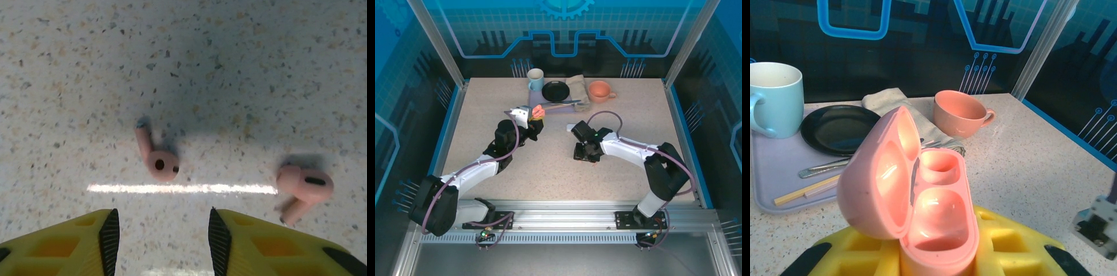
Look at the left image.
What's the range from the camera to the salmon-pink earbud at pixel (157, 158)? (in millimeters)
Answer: 131 millimeters.
